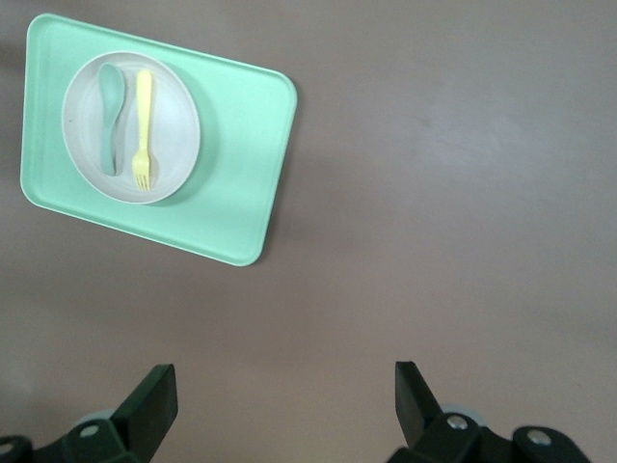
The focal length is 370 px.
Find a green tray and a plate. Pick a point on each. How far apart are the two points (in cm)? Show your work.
Green tray: at (215, 217), depth ≈ 52.7 cm
Plate: at (174, 120), depth ≈ 50.1 cm
Offset across the image ≈ 13.9 cm
Depth offset = 52.7 - 50.1 = 2.6 cm
Total distance = √(offset across the image² + depth offset²) = √(13.9² + 2.6²) = 14.1 cm
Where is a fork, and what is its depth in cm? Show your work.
Pixel: (145, 76)
Edges: (140, 189), (143, 69)
Size in the image = √((143 - 140)² + (189 - 69)²) = 120 px
Actual size ≈ 15.9 cm
Distance from the camera = focal length · actual size / size in the image = 370 · 15.9 / 120 = 49.0 cm
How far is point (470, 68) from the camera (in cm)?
43.5
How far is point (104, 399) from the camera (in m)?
0.64
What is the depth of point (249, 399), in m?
0.59
